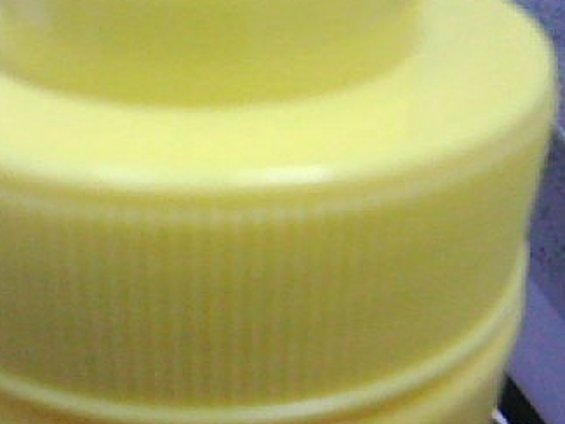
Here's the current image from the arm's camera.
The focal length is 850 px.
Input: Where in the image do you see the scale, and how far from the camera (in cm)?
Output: Not in this picture.
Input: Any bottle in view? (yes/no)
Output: Yes.
